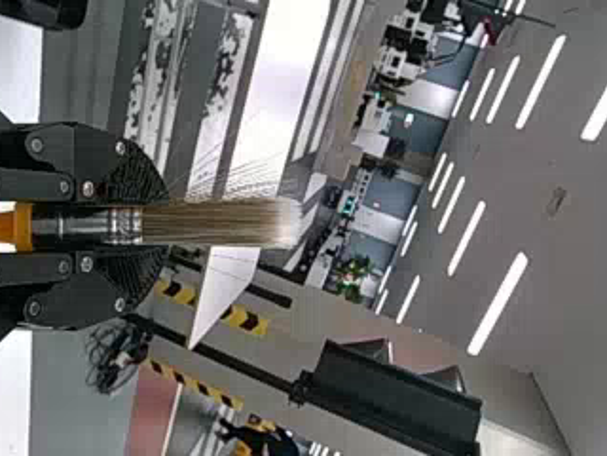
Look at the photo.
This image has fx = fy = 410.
(1) Depth to pixel column 289, row 29, please. Reply in plain English.
Solution: Pixel column 289, row 29 appears at a camera distance of 1.16 m.
(2) nearer the camera? pixel column 537, row 278 or pixel column 585, row 287
Reply in plain English.
Solution: Of the two, pixel column 537, row 278 and pixel column 585, row 287, the one nearest the camera is pixel column 585, row 287.
(3) In this photo, does pixel column 496, row 170 lie less than 10 m from the point the shot was taken from? Write 1 for yes and 0 for no.
Solution: 1
(4) Tell me which of pixel column 577, row 101 and pixel column 150, row 31 is more distant from the lens. Reply in plain English.
Solution: When pixel column 577, row 101 and pixel column 150, row 31 are compared by camera distance, the farther is pixel column 577, row 101.
(5) How far does the camera sit from pixel column 551, row 323? Reply in plain English.
Solution: Pixel column 551, row 323 sits 3.10 m from the camera.
(6) how far pixel column 577, row 101 from pixel column 496, row 170
Reply in plain English.
Solution: Pixel column 496, row 170 lies at a distance from pixel column 577, row 101 of about 2.13 m.
